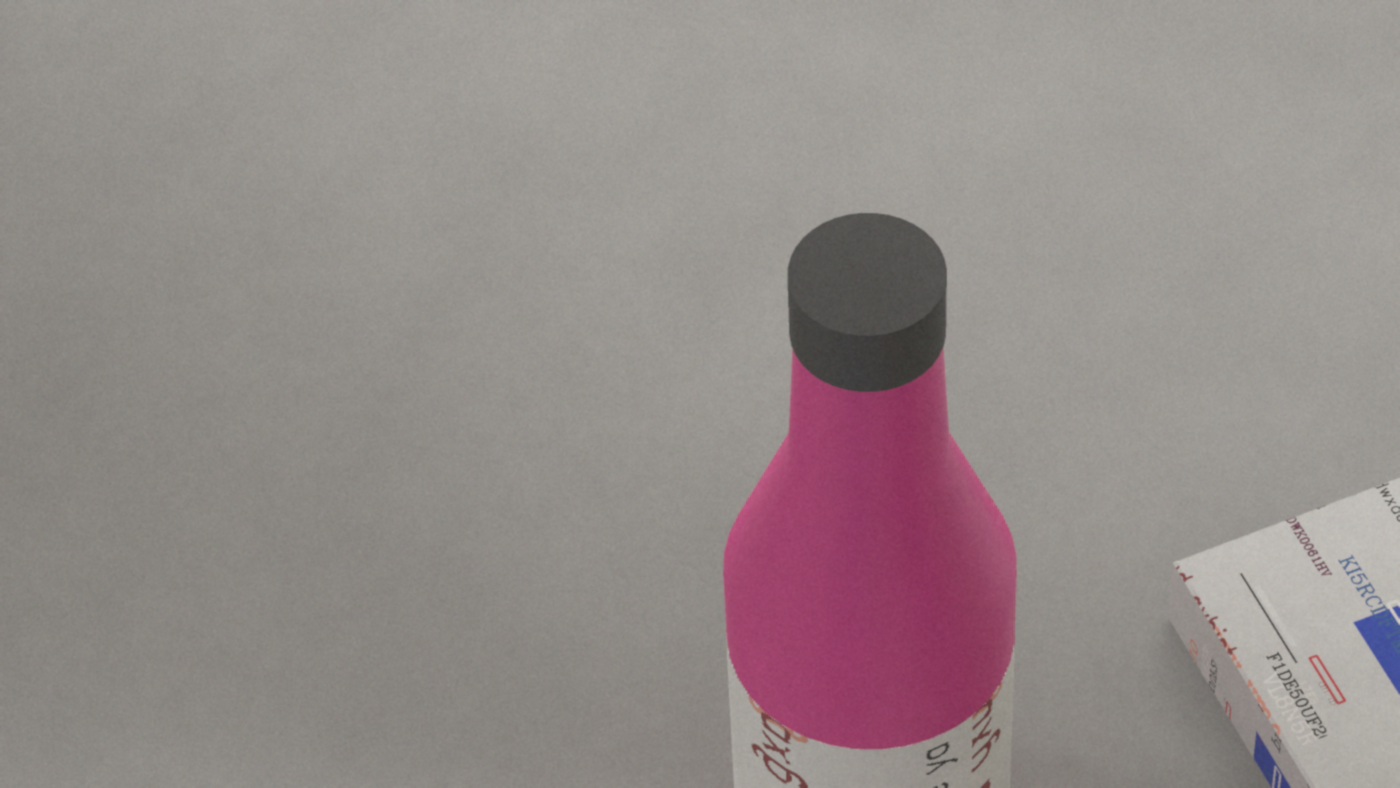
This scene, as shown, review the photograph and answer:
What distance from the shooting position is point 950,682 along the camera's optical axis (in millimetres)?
901

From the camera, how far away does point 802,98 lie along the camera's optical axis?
1.177 meters

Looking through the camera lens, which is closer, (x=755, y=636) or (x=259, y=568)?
(x=755, y=636)

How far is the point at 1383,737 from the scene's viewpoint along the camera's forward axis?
101.9 cm

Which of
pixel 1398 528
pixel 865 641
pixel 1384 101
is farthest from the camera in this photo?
pixel 1384 101

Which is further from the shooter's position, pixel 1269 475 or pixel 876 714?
pixel 1269 475

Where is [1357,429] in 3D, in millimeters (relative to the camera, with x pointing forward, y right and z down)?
(1103, 162, 9)

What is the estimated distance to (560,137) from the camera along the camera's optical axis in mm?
1172

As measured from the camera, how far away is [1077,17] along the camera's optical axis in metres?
1.192

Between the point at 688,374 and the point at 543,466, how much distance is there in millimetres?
45

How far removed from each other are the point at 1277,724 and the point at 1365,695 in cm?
2.2

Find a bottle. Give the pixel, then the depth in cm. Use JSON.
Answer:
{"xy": [869, 544], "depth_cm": 87.7}

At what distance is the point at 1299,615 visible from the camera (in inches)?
40.96

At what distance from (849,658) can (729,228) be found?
277 millimetres

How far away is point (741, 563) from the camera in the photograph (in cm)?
90.3

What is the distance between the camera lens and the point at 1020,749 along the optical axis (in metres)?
1.049

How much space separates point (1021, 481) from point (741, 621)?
0.206 m

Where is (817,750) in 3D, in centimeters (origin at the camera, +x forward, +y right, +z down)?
(91.7, 2.4, 7.3)
